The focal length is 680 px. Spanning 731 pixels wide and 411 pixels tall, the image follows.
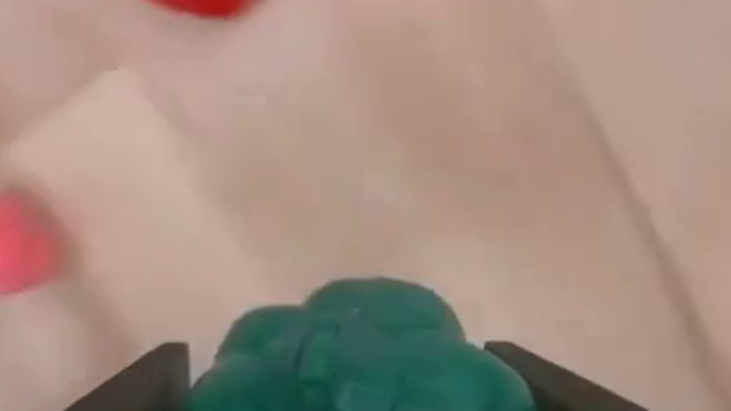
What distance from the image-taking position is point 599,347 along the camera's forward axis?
0.18 meters

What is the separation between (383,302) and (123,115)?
4.30 inches

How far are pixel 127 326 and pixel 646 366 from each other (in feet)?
0.47

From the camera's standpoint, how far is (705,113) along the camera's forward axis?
17.2cm

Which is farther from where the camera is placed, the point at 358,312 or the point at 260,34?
the point at 260,34

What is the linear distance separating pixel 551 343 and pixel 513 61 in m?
0.07

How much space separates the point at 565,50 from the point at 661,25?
0.02 metres

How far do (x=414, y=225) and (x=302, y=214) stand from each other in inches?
1.17

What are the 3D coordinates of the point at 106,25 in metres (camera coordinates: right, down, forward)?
(-0.067, -0.047, 0.170)

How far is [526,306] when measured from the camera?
184 millimetres

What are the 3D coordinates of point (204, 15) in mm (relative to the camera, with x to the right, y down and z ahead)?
(-38, -45, 158)

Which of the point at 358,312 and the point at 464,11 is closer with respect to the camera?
the point at 358,312

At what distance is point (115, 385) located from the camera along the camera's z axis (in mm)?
82

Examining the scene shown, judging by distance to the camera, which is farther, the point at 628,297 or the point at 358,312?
the point at 628,297

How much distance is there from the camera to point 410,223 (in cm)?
17.9

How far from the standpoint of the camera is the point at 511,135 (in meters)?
0.17

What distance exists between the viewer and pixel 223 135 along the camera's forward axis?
0.576ft

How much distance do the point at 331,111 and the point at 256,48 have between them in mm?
25

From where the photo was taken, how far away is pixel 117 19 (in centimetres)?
17.0

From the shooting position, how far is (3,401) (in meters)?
0.20

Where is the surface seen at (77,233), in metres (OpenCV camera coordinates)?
(-0.082, 0.008, 0.182)
